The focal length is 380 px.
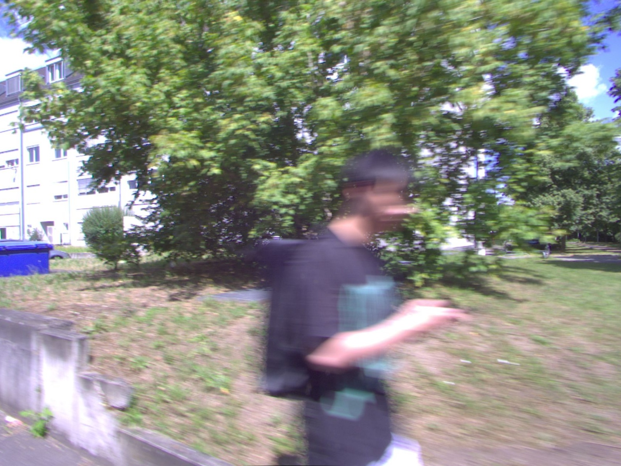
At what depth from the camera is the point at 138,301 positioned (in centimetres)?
415

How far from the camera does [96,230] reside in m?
19.3

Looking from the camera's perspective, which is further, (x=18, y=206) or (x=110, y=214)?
(x=18, y=206)

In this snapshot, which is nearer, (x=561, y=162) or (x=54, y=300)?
(x=54, y=300)

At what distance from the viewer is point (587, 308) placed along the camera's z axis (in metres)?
4.88

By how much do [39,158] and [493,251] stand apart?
122 feet

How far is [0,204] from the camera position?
105 ft

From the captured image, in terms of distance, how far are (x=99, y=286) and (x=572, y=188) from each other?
36.4 m

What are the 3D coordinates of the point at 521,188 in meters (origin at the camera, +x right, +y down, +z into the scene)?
(3.22, -0.65, 6.03)

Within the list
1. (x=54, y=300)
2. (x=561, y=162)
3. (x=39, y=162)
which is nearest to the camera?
(x=54, y=300)

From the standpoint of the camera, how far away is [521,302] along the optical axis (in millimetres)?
4843

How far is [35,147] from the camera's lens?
97.7 ft

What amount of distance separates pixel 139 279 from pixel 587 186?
36.8 m

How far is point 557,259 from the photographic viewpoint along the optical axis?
23657 millimetres

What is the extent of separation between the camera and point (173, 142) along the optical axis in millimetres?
3400

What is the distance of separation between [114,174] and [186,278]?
2.32 metres

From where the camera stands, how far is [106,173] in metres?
6.49

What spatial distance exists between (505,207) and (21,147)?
3708 cm

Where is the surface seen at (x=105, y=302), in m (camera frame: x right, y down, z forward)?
(-2.21, 0.72, 3.96)

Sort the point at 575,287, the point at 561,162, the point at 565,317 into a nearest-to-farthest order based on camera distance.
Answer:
the point at 565,317
the point at 561,162
the point at 575,287

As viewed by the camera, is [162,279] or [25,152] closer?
[162,279]

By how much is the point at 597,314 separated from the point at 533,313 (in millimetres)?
867

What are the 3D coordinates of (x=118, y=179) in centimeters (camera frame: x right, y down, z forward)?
(-366, -98, 706)
